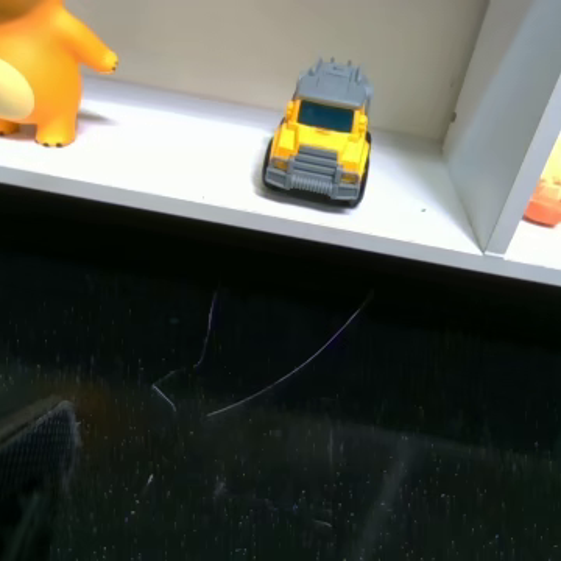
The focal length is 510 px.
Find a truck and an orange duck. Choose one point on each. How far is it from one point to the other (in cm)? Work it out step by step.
Truck: pixel (323, 133), depth ≈ 28.6 cm
Orange duck: pixel (27, 63), depth ≈ 29.1 cm
Difference across the image ≈ 17.7 cm
Depth difference = 29.1 - 28.6 = 0.5 cm
Distance = √(difference across the image² + depth difference²) = √(17.7² + 0.5²) = 17.7 cm
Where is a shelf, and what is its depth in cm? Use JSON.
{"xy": [426, 234], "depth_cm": 30.3}
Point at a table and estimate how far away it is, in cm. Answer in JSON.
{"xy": [267, 388], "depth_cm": 31.5}
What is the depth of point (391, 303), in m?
0.416
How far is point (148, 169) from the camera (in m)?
0.317
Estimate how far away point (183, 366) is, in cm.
31.9
